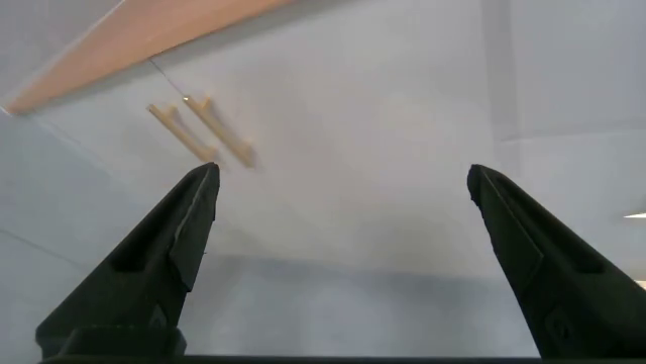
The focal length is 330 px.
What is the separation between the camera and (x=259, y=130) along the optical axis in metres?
0.444

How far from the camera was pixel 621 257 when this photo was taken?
441 millimetres

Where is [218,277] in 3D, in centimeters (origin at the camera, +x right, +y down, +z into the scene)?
(-32.6, 30.1, 103.9)

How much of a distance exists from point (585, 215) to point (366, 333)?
1.997 ft

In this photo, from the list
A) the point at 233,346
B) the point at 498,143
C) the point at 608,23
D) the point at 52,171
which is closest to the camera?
the point at 608,23

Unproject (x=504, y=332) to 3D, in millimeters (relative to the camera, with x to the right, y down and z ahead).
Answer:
(396, 328, 722)

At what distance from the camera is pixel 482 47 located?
0.900 feet

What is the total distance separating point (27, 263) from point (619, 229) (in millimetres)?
1011

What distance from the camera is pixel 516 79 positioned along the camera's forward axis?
0.949 feet

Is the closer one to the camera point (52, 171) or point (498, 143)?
point (498, 143)

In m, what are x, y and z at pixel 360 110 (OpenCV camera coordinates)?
(0.042, -0.078, 0.368)

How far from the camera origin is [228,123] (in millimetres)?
451

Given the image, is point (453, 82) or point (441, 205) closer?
point (453, 82)

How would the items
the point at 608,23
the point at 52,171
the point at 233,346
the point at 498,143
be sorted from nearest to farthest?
the point at 608,23
the point at 498,143
the point at 52,171
the point at 233,346

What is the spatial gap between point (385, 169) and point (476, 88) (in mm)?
159

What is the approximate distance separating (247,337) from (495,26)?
1.016m

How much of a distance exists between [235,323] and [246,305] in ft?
0.198

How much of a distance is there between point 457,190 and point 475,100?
146 millimetres

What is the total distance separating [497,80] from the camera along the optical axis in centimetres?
29.5

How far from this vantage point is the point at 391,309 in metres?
0.862

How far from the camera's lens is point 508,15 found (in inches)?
9.82

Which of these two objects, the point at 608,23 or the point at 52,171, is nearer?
the point at 608,23

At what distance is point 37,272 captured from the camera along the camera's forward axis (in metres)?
0.691
